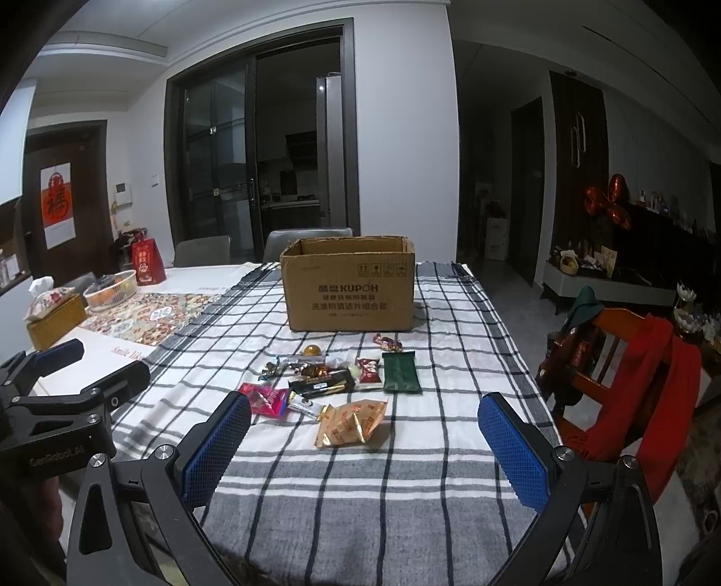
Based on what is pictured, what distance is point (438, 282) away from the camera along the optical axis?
739 mm

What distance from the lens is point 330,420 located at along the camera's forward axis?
1.042 feet

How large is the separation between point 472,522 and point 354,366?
0.274 m

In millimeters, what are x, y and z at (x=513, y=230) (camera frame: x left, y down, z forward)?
(-1905, -1030, 3103)

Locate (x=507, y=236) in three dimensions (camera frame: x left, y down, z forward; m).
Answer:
(-1.906, -0.979, 3.269)

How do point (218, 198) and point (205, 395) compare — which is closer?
point (205, 395)

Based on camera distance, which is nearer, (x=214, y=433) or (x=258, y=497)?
(x=214, y=433)

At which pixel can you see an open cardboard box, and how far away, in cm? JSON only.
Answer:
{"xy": [349, 289], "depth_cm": 47.7}

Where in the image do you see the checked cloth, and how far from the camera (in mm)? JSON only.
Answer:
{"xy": [361, 473], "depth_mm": 254}

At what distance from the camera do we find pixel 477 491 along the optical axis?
0.220m

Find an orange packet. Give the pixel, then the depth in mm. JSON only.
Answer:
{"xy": [349, 424], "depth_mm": 281}

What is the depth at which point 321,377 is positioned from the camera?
388mm

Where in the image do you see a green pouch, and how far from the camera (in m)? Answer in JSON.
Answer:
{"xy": [400, 372], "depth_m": 0.394}

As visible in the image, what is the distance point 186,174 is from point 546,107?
10.781 feet

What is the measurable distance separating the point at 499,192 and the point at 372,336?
3665mm

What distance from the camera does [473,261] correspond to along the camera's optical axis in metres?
3.274

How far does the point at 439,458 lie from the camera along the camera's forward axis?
266mm

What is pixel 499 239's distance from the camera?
331.1 centimetres

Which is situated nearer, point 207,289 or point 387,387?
point 387,387

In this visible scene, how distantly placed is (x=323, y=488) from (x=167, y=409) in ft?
0.887

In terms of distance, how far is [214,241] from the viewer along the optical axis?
1.047 meters
